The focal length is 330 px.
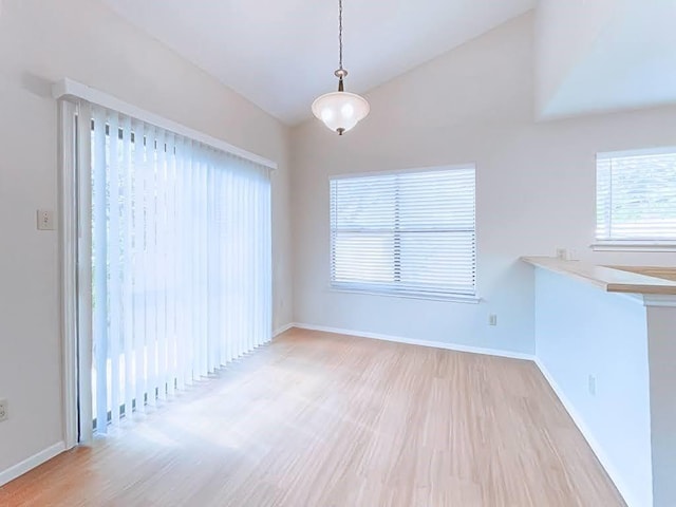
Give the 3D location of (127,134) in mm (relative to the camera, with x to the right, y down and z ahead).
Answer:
(-1468, -828, 2301)

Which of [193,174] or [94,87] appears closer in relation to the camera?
[94,87]

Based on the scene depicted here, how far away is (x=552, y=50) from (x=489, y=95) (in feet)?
2.77

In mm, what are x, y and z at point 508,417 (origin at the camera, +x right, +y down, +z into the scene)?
(1224, 1179, 2371)

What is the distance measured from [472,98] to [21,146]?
3950mm

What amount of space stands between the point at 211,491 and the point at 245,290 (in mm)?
2134

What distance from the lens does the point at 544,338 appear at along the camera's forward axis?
3236 millimetres

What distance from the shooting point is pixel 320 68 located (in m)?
3.48

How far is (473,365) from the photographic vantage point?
11.1 feet

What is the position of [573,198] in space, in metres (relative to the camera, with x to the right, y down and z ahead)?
(2.38, -0.56, 3.35)

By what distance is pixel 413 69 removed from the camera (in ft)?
13.1

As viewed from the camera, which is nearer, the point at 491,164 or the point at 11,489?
the point at 11,489

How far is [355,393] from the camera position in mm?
2768

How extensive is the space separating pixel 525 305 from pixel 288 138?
3.63 meters

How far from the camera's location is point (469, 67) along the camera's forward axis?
3.74 meters

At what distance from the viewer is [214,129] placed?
127 inches

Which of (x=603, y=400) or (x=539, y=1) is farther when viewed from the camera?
(x=539, y=1)

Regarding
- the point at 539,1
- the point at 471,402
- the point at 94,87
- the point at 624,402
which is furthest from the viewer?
the point at 539,1

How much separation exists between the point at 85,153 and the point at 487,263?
3.71m

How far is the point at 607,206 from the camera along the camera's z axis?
327cm

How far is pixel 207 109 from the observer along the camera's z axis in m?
3.12

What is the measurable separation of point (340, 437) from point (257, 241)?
2.33 m

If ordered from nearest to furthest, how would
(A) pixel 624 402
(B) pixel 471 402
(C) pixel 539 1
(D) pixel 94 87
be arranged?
(A) pixel 624 402 → (D) pixel 94 87 → (B) pixel 471 402 → (C) pixel 539 1
